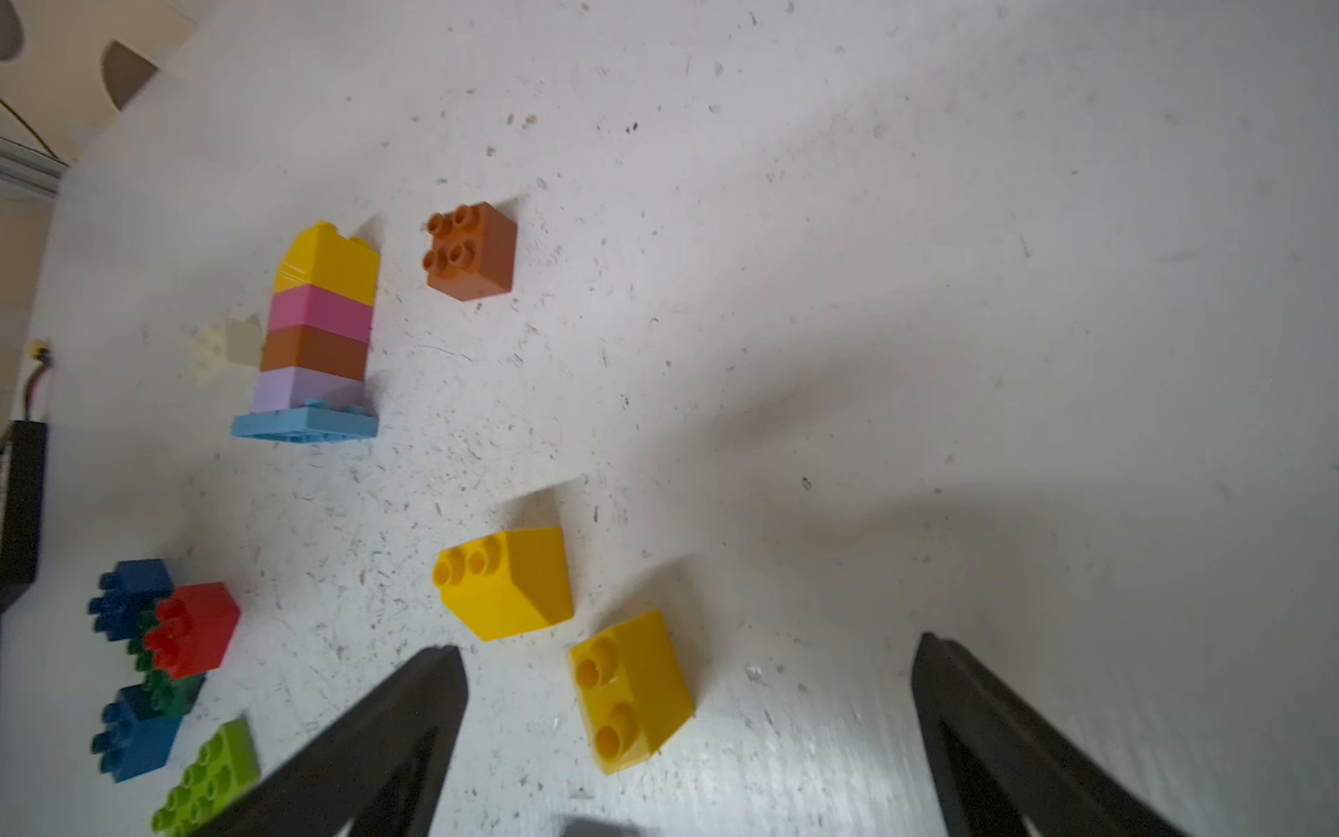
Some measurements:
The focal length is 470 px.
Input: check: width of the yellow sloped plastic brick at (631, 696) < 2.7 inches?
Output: Yes.
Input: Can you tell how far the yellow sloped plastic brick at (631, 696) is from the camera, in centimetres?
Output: The camera is 12.7 centimetres from the yellow sloped plastic brick at (631, 696).
